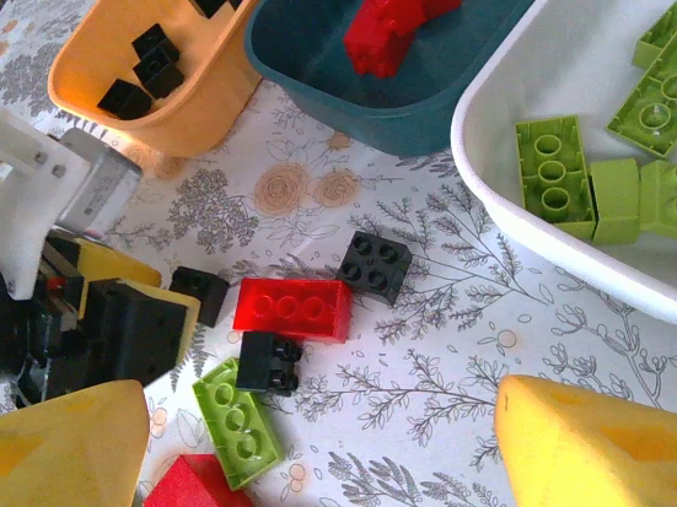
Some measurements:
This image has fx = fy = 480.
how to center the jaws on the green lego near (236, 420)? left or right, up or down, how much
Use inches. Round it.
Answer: 2 to the left and 6 down
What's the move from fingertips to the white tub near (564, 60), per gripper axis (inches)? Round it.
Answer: 6 to the right, 2 up and 9 forward
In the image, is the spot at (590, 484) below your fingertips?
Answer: yes
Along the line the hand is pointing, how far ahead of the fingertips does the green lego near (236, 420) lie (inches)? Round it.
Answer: 5
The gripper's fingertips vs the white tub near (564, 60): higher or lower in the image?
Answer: lower
